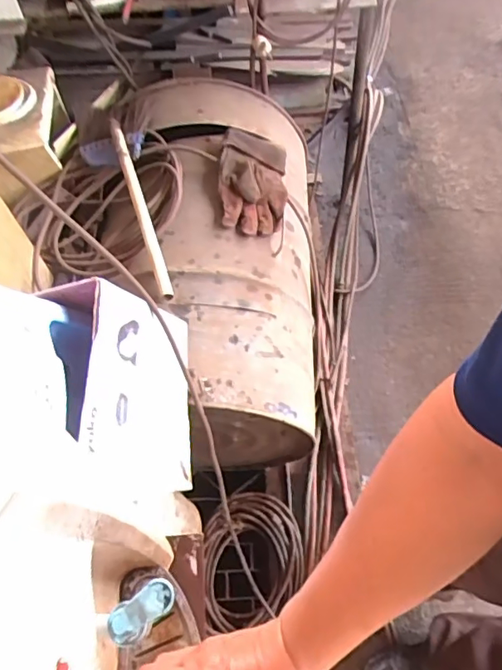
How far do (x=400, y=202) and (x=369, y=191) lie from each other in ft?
0.349

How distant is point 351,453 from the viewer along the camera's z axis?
134.0 cm

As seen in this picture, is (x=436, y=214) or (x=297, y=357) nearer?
(x=297, y=357)

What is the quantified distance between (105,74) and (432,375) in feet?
4.098

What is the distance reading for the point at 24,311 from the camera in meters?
0.628

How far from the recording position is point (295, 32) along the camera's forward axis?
1448mm

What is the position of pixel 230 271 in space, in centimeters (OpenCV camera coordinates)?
(-4.2, -12.8, 106.3)

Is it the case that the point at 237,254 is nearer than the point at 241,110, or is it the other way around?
the point at 237,254

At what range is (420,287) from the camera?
62.90 inches

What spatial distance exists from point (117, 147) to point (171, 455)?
2.252ft

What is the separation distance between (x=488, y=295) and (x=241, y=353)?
905mm

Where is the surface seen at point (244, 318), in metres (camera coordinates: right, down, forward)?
(-0.013, -0.033, 1.037)

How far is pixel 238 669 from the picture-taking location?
0.415 meters

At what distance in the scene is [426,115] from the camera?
1.919 meters

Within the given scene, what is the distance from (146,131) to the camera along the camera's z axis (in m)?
1.189

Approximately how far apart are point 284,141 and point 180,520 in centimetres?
90.0

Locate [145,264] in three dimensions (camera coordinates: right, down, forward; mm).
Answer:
(-209, -140, 1053)

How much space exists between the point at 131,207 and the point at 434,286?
93.6 centimetres

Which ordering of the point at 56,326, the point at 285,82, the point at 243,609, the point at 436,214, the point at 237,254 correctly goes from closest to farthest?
the point at 56,326 → the point at 237,254 → the point at 243,609 → the point at 285,82 → the point at 436,214

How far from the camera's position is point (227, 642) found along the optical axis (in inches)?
17.21

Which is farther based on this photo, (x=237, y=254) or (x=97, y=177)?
(x=97, y=177)

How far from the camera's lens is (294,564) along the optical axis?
121.9 centimetres

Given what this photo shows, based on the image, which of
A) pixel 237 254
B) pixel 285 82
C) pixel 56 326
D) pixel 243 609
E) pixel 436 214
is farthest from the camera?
pixel 436 214
